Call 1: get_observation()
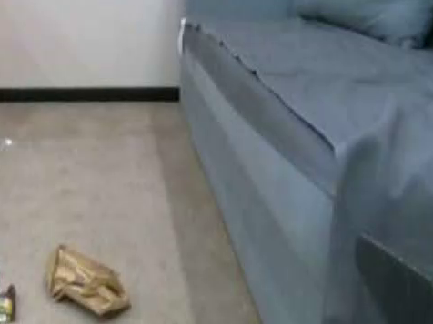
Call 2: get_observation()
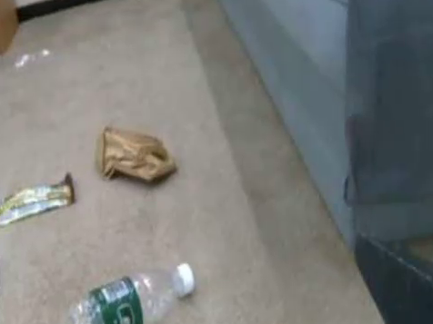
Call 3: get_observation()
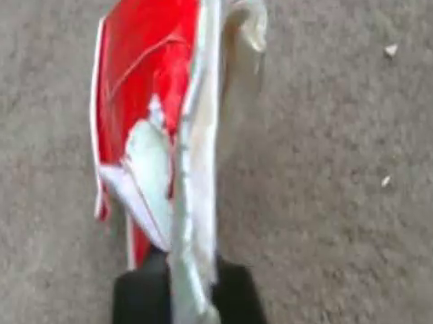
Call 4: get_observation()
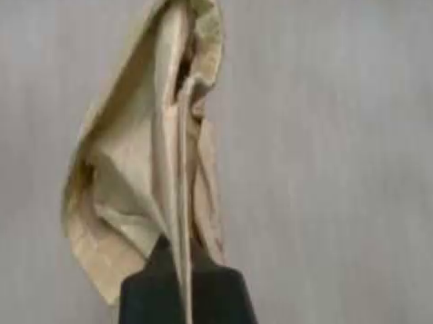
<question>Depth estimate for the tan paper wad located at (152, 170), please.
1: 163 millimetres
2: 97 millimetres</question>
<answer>1</answer>
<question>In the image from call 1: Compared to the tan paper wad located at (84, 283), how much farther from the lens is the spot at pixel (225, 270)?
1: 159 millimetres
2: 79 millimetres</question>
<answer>1</answer>
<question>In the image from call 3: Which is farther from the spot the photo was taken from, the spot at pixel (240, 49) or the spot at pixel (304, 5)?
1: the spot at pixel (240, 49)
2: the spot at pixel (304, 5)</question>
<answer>2</answer>
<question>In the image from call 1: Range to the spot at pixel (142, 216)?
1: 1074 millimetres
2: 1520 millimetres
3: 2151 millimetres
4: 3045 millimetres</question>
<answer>1</answer>
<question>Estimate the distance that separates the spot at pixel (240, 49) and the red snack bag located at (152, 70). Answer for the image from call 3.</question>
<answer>24 millimetres</answer>
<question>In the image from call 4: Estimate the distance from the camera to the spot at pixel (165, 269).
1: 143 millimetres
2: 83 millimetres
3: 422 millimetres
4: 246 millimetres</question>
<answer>1</answer>
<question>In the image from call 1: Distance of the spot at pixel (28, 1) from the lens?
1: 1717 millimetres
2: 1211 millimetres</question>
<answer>1</answer>
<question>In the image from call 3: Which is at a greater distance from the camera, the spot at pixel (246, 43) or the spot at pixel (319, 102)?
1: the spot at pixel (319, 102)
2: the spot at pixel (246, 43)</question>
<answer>1</answer>
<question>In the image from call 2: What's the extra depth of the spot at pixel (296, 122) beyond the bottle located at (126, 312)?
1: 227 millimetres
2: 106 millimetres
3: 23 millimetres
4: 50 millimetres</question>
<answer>1</answer>
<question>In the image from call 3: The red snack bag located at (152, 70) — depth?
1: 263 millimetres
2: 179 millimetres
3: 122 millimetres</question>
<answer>3</answer>
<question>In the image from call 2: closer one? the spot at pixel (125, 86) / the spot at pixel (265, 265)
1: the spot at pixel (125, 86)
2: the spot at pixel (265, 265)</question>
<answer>2</answer>
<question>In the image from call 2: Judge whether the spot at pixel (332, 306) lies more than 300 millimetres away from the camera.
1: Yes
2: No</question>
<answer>1</answer>
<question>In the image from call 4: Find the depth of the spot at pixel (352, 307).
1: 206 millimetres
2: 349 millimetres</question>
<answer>2</answer>
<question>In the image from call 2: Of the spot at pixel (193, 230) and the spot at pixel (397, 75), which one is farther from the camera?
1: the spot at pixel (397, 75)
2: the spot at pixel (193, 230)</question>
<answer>2</answer>
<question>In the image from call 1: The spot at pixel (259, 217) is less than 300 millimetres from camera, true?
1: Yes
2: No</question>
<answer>2</answer>
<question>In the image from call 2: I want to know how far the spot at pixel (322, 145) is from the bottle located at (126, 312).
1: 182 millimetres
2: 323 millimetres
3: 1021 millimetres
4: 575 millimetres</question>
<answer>2</answer>
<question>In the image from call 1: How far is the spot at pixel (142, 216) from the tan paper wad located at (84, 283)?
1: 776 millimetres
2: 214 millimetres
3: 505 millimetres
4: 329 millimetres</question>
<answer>4</answer>
